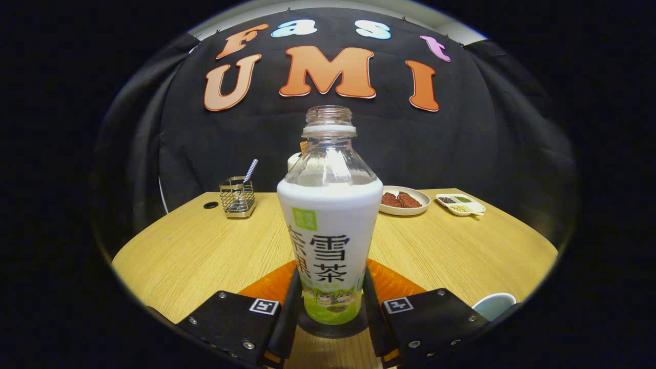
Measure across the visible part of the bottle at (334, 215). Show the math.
Real span ≈ 4.9 cm
Endpoints: (280, 205), (374, 223)
Span in pixels = √((374 - 280)² + (223 - 205)²) = 96 px
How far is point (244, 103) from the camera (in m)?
0.459
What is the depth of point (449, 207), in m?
0.374
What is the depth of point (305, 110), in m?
0.490
